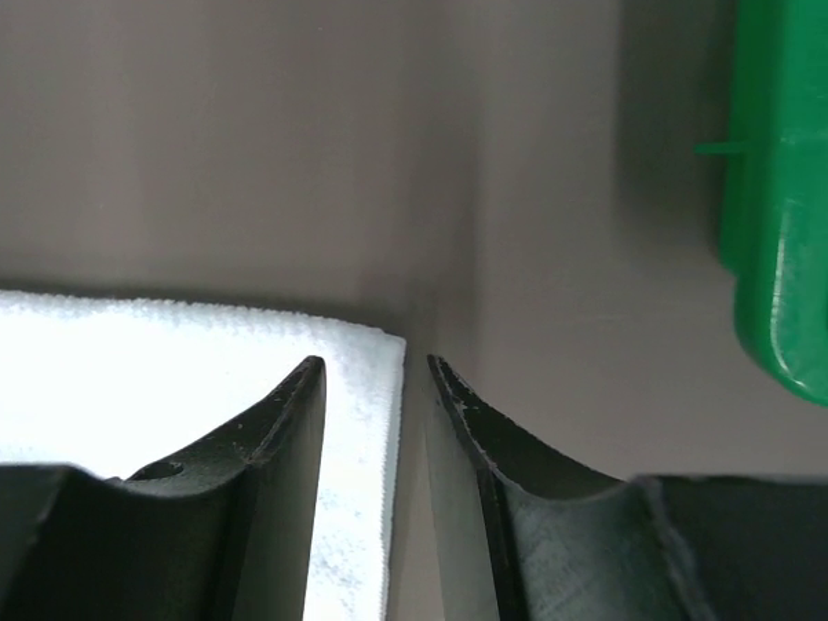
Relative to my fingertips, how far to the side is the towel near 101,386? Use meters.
0.106 m to the left or so.

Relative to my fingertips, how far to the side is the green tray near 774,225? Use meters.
0.077 m to the right or so.

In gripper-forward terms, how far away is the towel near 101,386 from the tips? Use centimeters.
2.5 cm along the approach axis.

